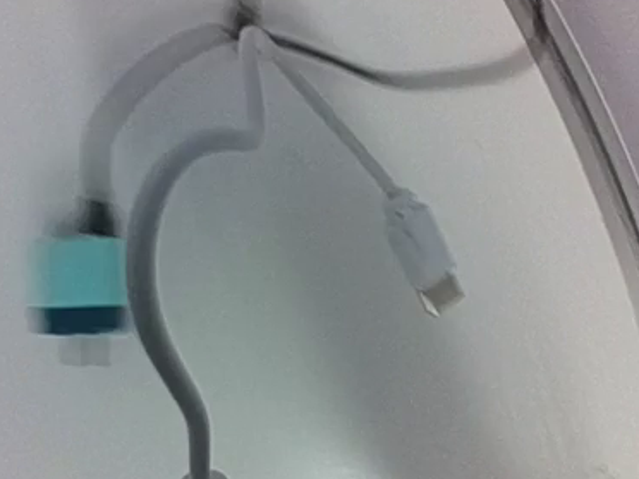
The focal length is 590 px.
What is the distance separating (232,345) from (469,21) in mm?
210

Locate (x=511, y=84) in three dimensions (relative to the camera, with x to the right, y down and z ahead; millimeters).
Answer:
(101, -82, 295)

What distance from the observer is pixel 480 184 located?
28.9 cm

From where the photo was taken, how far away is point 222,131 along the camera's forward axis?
0.292 metres

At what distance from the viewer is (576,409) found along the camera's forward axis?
277 millimetres

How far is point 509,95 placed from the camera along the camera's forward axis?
0.965 feet

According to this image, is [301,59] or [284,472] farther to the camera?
[301,59]

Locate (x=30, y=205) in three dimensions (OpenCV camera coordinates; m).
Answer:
(-0.153, -0.021, 0.288)

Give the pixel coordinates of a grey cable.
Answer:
(143, 256)

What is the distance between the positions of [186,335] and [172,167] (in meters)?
0.085

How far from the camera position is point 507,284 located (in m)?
0.284

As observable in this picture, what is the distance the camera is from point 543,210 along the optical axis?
0.944ft

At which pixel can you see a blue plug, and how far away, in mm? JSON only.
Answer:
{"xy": [78, 285], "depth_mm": 258}

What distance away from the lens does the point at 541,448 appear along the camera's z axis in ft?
0.903

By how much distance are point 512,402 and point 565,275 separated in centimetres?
7.0

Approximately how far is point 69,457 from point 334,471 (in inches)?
5.45

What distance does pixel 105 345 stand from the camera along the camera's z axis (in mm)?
281
